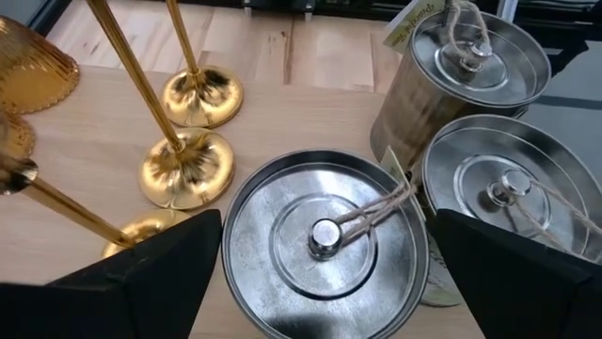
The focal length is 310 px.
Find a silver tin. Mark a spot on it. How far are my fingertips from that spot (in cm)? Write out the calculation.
Where the fingertips would meet: at (331, 225), depth ≈ 11.0 cm
Silver tin: at (345, 296), depth ≈ 10.5 cm
Ahead = object depth - fingertip depth = 10.5 - 11.0 = -0.5 cm
Right of the fingertips ≈ 0.4 cm
Down from the fingertips ≈ 2.4 cm
Total distance = sqrt(ahead^2 + right^2 + down^2) = sqrt((-0.5)^2 + 0.4^2 + 2.4^2) = 2.5 cm
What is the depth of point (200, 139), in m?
0.217
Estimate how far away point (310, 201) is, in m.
0.120
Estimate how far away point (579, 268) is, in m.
0.062
